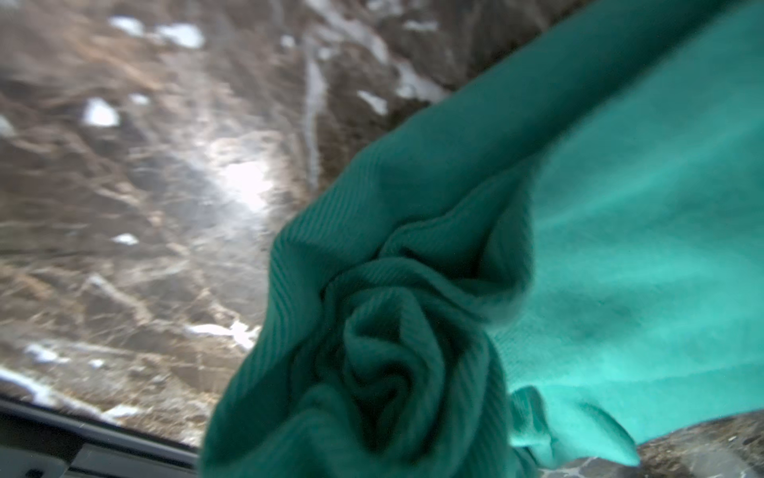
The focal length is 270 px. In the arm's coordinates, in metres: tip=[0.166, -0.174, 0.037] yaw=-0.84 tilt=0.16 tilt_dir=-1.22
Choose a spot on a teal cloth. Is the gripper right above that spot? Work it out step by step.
Teal cloth: pixel (571, 334)
Going straight down, the gripper lands at: (368, 324)
Offset right in the image: about 0.086 m
Offset up in the image: about -0.002 m
Image right, in the arm's axes = (cos(yaw), sin(yaw)) = (cos(-0.84), sin(-0.84)) = (0.667, -0.745)
Image up, in the arm's axes = (-sin(yaw), cos(yaw)) = (0.745, 0.667)
Move = offset right * image right + offset up * image up = 0.086 * (0.667, -0.745) + (-0.002) * (0.745, 0.667) = (0.056, -0.065) m
Target = tip + move = (0.166, -0.174) + (0.056, -0.065) = (0.222, -0.239) m
Distance to move = sqrt(0.056^2 + (-0.065)^2) = 0.086 m
Lined up (within 0.02 m)? 0.086 >= 0.02, so no
